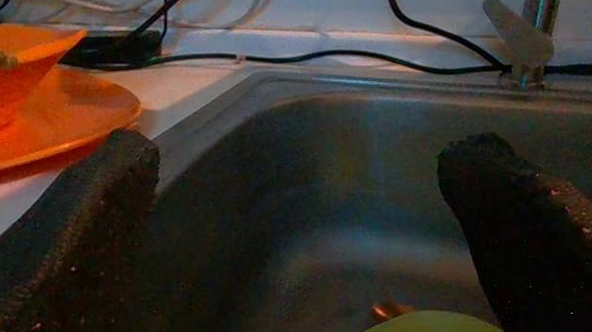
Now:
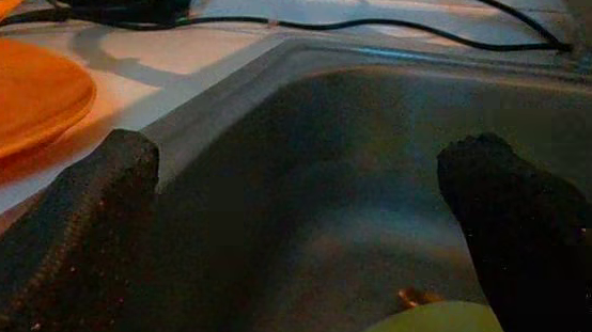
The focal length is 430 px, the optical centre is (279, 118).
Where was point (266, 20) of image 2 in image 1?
[234, 56]
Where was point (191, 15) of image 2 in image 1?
[163, 54]
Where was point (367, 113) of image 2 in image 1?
[332, 138]
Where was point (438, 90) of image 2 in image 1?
[396, 112]
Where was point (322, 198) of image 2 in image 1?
[295, 221]
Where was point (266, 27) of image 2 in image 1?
[235, 62]
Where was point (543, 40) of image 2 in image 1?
[486, 62]
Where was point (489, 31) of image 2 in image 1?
[439, 57]
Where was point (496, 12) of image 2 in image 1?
[442, 39]
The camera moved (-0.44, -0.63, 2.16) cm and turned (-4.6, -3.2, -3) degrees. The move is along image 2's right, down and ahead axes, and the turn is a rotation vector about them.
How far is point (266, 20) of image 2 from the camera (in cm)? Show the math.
Same point in image 1: (234, 56)
Lens distortion: small
Corrected for the turn = (234, 56) rotated by (4.6, 3.2, 3) degrees = (262, 19)
Disparity in x = 262 - 266 = -4 px, too small to triangulate
Depth ≈ 45.9 cm
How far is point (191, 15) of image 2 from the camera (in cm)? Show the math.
Same point in image 1: (163, 54)
Lens distortion: small
Corrected for the turn = (163, 54) rotated by (4.6, 3.2, 3) degrees = (191, 14)
Disparity in y = 14 - 15 = -1 px, too small to triangulate
Depth ≈ 48.8 cm
